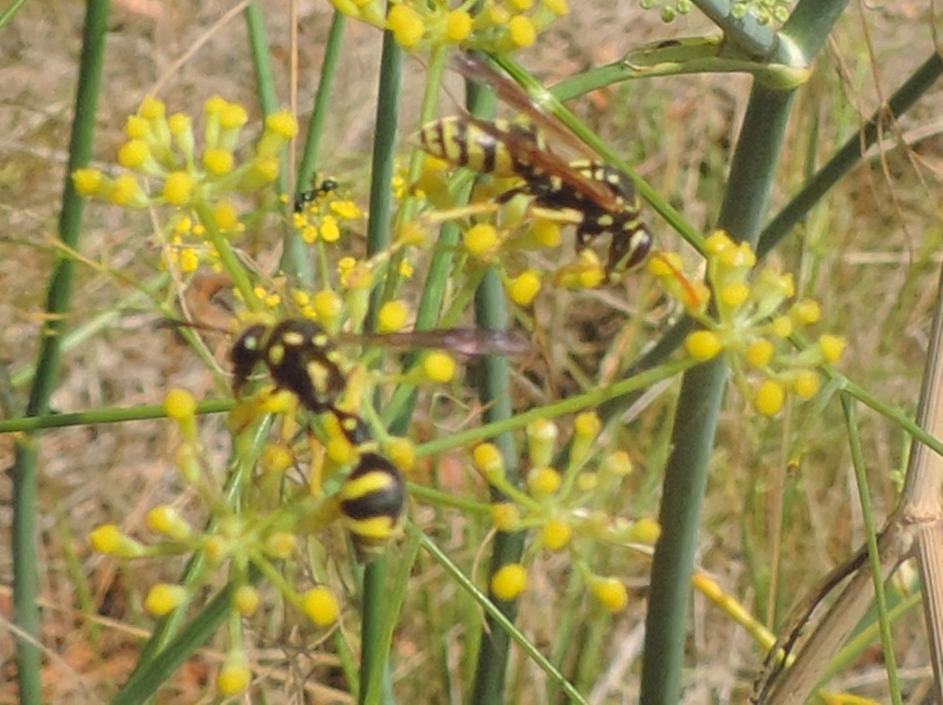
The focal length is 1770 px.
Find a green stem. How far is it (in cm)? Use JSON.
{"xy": [555, 408], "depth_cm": 9.8}
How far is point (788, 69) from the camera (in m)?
0.11
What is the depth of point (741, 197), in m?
0.12
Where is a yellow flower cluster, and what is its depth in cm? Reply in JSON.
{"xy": [190, 166], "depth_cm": 10.1}
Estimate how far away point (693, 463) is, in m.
0.13
